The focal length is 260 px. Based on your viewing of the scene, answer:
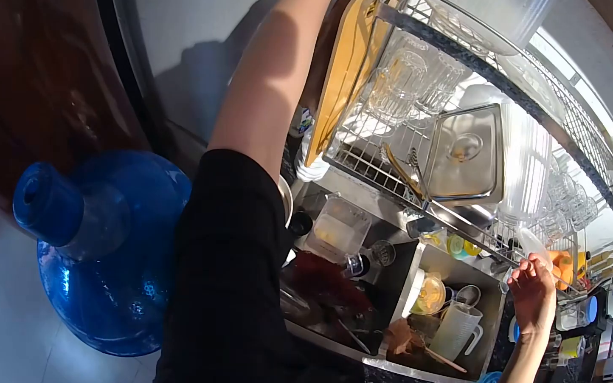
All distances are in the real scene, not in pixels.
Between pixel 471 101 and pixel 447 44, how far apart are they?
1.261ft

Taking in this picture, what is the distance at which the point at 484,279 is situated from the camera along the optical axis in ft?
2.385

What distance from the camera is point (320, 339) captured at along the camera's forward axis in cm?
54.4

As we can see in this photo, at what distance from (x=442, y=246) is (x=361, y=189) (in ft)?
1.094

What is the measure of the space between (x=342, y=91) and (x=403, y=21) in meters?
0.189

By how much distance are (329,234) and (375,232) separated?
0.157 m

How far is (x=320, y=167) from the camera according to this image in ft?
2.161

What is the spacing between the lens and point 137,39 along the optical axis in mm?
856

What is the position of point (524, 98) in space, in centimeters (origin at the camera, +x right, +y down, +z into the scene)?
(22.0, -8.9, 18.0)

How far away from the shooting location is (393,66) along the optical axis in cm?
37.8

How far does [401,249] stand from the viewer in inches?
30.75

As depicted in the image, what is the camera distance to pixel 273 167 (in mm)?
212

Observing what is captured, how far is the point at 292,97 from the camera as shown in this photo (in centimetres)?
20.7

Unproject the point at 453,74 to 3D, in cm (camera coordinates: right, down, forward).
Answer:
(26.9, -21.0, 38.6)

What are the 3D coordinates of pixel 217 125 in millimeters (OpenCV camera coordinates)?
(-65, -48, 179)

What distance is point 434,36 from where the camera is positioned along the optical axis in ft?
0.621
